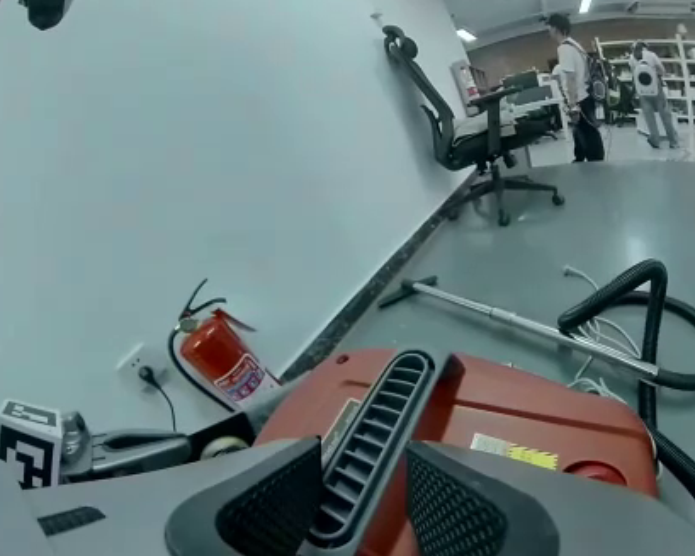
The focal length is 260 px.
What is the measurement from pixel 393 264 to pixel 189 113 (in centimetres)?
94.8

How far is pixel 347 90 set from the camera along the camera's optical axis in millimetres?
996

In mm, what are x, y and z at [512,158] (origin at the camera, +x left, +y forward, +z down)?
(-901, 1230, -689)

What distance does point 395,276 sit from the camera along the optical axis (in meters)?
1.182

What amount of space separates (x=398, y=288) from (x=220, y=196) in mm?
759

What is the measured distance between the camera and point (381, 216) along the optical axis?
1.141 meters

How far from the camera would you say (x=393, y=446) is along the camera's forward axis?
0.308ft

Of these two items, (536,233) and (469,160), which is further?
(469,160)

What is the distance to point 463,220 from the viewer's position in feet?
4.739

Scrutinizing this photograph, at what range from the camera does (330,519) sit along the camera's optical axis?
0.266 ft

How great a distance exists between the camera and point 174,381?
1.779ft

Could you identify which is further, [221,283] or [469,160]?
[469,160]

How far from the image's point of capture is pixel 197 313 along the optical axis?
53.4 cm

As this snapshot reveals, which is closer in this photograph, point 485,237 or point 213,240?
point 213,240

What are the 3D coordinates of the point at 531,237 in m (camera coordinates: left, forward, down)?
(-0.818, 1.000, -0.204)

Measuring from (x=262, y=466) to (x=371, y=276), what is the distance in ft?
3.328

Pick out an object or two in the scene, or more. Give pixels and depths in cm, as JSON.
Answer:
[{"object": "metal wand", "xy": [493, 310], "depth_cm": 64.0}, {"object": "handle", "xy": [374, 446], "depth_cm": 9.6}]

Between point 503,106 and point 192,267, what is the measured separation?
142.3 cm
